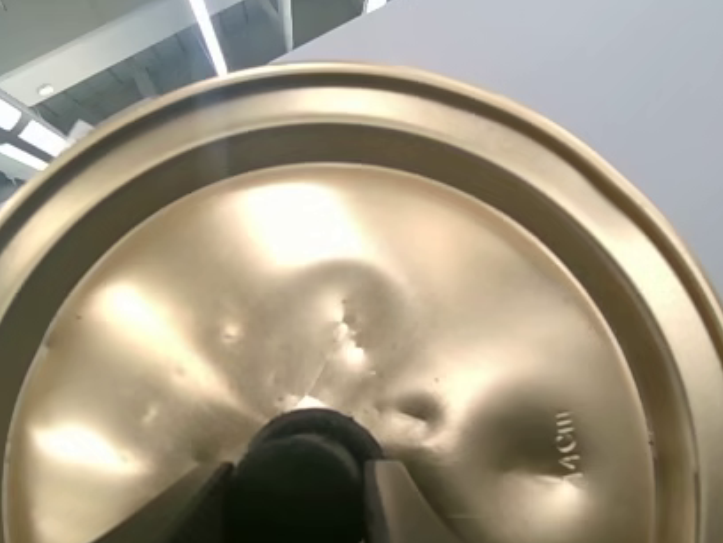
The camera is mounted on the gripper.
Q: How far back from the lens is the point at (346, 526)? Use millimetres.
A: About 116 mm.
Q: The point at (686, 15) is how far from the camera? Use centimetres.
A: About 41.0 cm.
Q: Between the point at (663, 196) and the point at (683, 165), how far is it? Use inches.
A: About 0.8 in.
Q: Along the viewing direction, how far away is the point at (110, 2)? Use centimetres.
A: About 166.6 cm.
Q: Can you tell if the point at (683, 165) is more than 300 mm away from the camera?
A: Yes.
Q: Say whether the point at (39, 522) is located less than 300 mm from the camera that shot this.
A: Yes.
